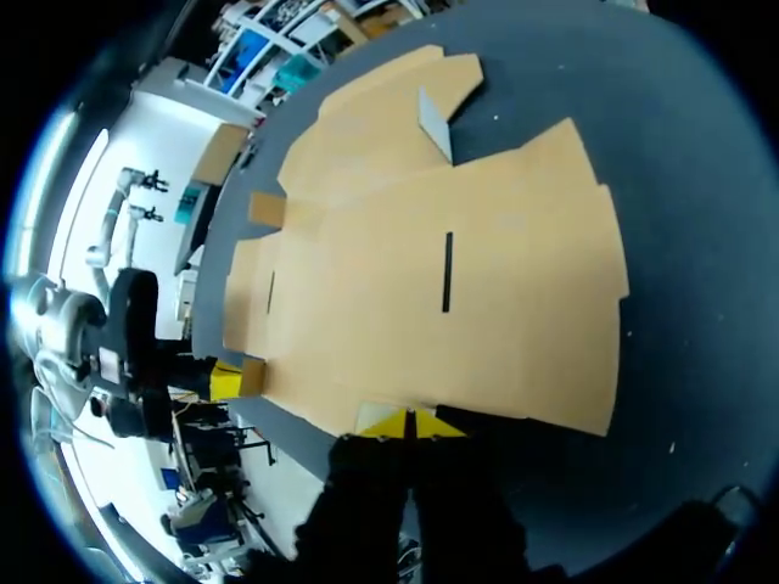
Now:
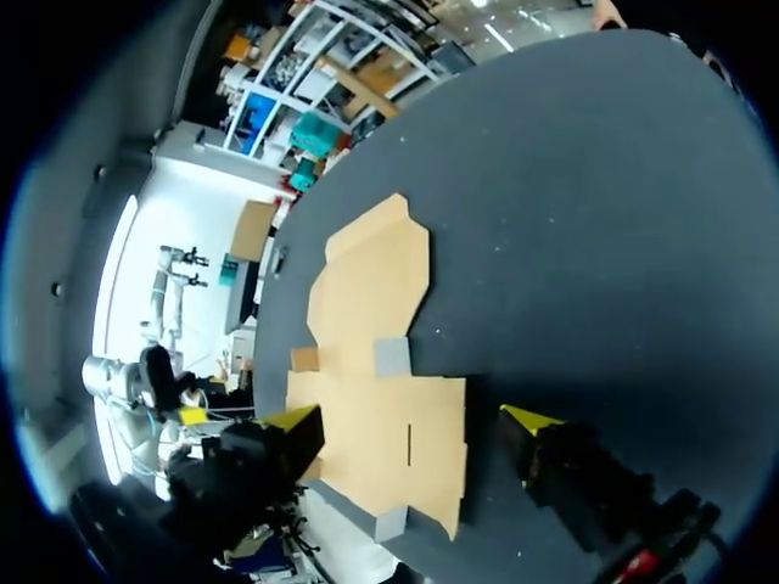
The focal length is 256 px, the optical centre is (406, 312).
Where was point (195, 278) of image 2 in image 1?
[151, 211]
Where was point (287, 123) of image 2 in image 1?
[274, 64]
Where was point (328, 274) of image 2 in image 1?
[317, 127]
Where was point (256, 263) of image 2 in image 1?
[217, 187]
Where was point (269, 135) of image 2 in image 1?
[252, 76]
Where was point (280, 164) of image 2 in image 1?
[257, 107]
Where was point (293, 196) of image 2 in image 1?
hidden
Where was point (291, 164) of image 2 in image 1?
[268, 107]
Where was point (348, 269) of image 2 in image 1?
[350, 110]
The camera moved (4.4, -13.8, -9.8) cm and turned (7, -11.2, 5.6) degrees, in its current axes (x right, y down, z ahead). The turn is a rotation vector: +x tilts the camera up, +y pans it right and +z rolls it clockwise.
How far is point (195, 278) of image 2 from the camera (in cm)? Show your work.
Same point in image 1: (151, 211)
Lens distortion: too large to triangulate
Estimated depth ≈ 160.9 cm
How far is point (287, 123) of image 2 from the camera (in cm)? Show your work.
Same point in image 1: (274, 64)
Lens distortion: too large to triangulate
Estimated depth ≈ 204.2 cm
